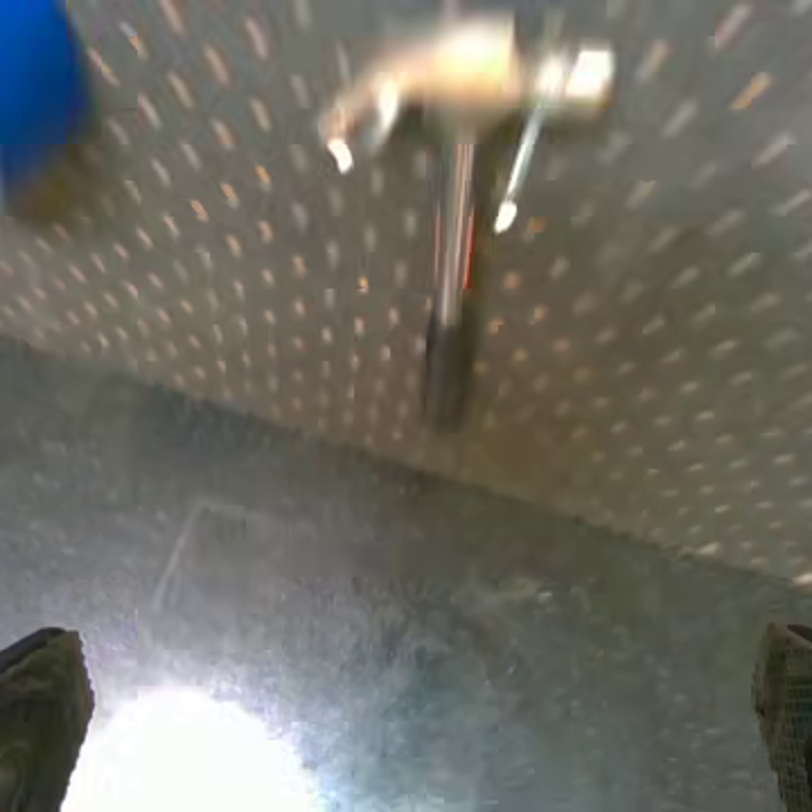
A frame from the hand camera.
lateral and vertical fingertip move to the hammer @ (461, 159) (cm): right: 0.8; up: 3.9
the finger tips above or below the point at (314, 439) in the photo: below
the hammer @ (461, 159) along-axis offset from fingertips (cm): 13.9
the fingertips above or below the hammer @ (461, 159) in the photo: below
